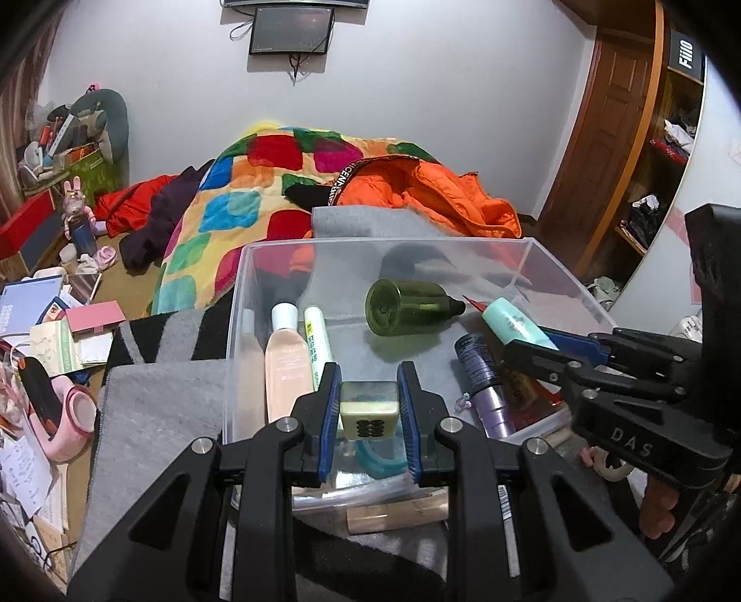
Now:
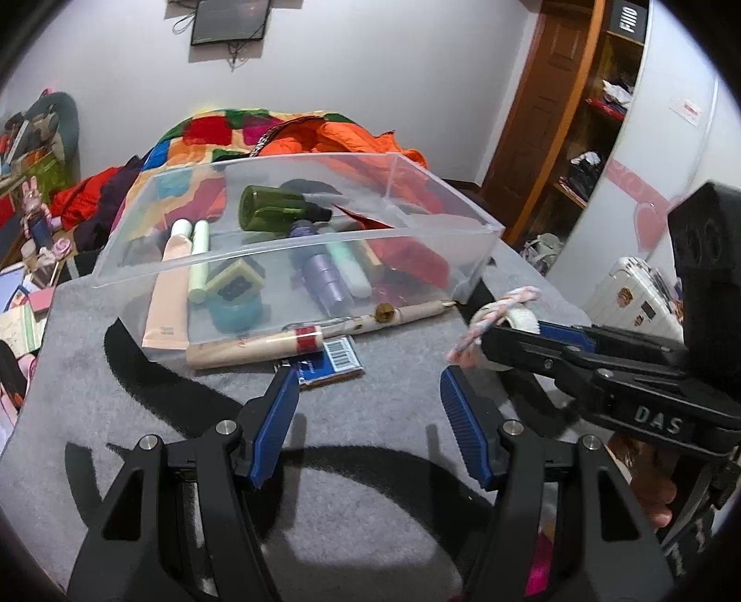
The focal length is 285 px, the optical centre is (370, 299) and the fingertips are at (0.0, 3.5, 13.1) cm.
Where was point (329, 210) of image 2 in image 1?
[463, 304]
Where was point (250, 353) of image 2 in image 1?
[424, 518]
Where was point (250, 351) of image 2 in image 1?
[425, 516]
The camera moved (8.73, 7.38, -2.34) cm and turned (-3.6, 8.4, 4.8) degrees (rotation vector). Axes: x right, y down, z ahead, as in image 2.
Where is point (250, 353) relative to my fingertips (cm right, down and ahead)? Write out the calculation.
In image 1: (424, 518)
Lens distortion: too large to triangulate
Depth by eye ~ 14.7 cm
Right of the camera ~ -6.7 cm
Down from the camera ~ 3.0 cm
Offset = (right, down, depth) - fingertips = (-6.7, 3.0, 14.7) - (0.0, 3.5, 13.1) = (-6.7, -0.5, 1.6) cm
Would the fingertips close on that exact spot? no
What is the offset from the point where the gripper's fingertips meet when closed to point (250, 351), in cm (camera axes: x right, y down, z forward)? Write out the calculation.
In image 1: (425, 516)
Lens distortion: too large to triangulate
Depth by eye ~ 14.7 cm
Right of the camera ~ -6.7 cm
Down from the camera ~ 2.9 cm
Offset = (right, down, depth) - fingertips = (-6.7, 2.9, 14.7) - (0.0, 3.5, 13.1) = (-6.7, -0.6, 1.6) cm
Would the fingertips close on that exact spot? no
